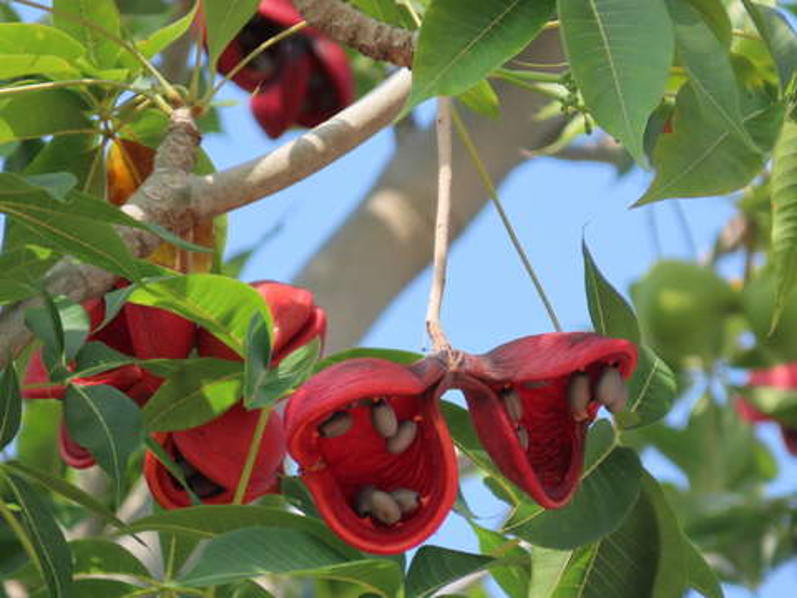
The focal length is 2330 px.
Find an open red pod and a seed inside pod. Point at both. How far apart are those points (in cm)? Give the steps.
Open red pod: at (374, 452), depth ≈ 99.6 cm
Seed inside pod: at (578, 396), depth ≈ 98.3 cm
Offset across the image ≈ 9.0 cm
Depth offset = 99.6 - 98.3 = 1.3 cm
Distance = √(offset across the image² + depth offset²) = √(9.0² + 1.3²) = 9.1 cm
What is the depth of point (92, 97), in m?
1.24
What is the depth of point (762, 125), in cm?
110.5
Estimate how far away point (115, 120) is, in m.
1.26
